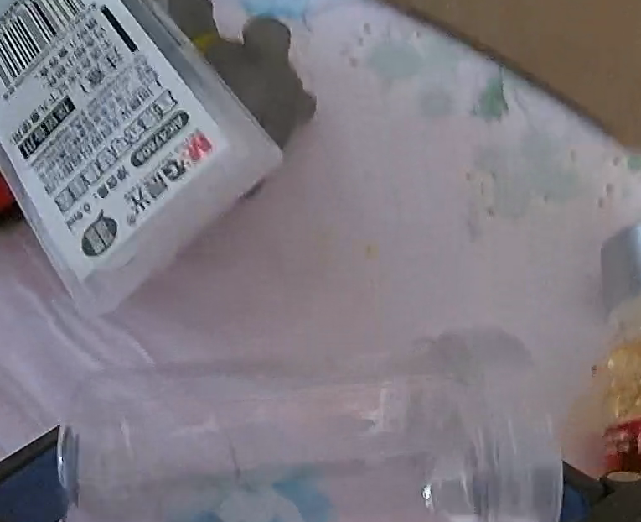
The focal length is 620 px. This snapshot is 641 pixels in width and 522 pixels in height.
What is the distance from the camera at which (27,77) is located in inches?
5.29

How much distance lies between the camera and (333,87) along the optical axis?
18.8 centimetres

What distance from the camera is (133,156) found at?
0.126 meters

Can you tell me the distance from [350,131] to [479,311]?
0.065 meters

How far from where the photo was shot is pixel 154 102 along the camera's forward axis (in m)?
0.125

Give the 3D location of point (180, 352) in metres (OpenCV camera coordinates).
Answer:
(-0.036, 0.023, 0.155)

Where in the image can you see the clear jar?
[312, 461]

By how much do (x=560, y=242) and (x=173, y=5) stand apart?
0.412 ft

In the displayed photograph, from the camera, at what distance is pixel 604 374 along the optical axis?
0.154 metres

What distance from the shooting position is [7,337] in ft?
0.502

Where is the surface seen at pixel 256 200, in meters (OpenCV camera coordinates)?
(-0.018, -0.017, 0.172)

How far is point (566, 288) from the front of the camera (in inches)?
6.60

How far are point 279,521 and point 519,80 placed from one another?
15.3cm

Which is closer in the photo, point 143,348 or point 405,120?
point 143,348

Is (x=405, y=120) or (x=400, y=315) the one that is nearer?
(x=400, y=315)

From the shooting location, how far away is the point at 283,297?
16.2cm

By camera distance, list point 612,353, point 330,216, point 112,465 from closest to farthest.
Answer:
point 112,465, point 612,353, point 330,216

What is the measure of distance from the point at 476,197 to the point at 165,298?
92mm
